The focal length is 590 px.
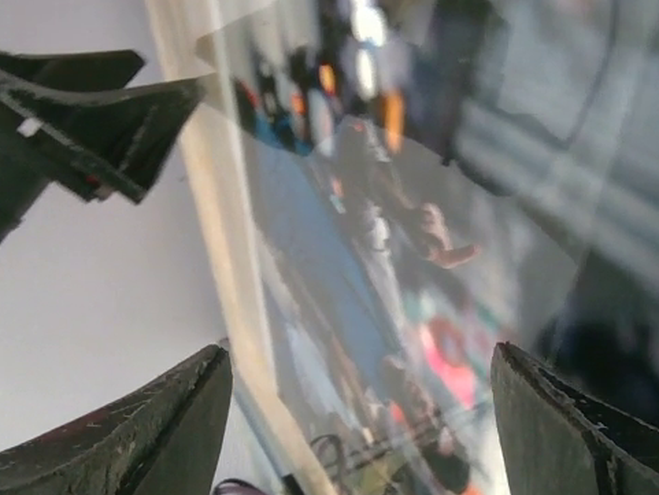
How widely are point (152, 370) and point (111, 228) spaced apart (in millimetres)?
190

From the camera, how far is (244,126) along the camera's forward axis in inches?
12.60

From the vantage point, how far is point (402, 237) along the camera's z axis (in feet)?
0.63

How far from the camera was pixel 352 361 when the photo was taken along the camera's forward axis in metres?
0.28

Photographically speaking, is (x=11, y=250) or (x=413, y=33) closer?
(x=413, y=33)

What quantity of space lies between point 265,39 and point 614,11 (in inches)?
6.98

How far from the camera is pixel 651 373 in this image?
0.361ft

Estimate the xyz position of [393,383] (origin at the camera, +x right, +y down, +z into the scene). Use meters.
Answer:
(0.027, 0.055, 0.239)

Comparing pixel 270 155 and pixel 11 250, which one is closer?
pixel 270 155

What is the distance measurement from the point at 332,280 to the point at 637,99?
0.18m

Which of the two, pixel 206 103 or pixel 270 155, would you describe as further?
pixel 206 103

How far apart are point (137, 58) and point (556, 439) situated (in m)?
0.42

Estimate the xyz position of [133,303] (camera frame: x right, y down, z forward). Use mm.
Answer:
(-209, 61, 653)

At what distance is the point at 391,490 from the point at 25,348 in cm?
47.8

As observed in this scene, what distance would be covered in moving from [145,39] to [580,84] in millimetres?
513

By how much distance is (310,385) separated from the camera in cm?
36.3

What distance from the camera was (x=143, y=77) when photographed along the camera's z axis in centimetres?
56.2

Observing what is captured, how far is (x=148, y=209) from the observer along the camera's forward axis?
61.3cm

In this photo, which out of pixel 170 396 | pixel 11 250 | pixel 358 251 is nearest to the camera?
pixel 170 396

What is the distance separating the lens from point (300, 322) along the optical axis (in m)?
0.34

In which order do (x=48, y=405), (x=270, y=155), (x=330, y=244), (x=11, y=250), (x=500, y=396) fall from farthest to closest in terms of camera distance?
1. (x=48, y=405)
2. (x=11, y=250)
3. (x=270, y=155)
4. (x=330, y=244)
5. (x=500, y=396)

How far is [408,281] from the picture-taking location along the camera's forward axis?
19.7 centimetres

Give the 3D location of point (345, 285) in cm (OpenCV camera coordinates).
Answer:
(0.8, 1.7, 25.4)
